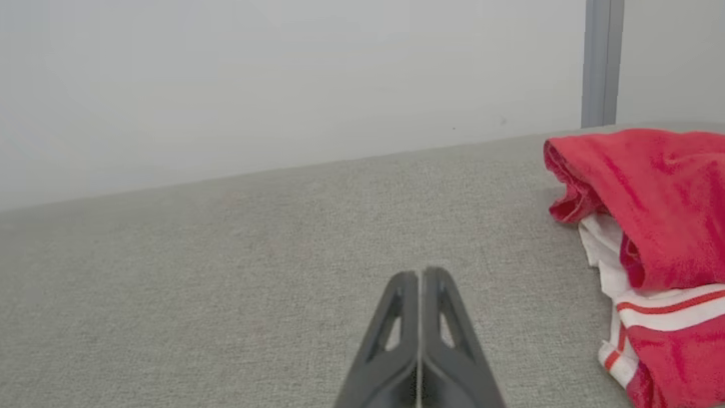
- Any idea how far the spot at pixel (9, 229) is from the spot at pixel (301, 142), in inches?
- 12.8 inches
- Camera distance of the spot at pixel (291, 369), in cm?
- 25.3 centimeters
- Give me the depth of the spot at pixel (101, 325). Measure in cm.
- 31.0 centimeters
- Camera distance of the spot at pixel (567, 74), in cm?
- 60.7 centimeters
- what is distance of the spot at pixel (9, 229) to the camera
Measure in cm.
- 47.7 centimeters
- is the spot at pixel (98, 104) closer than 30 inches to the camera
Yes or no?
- Yes
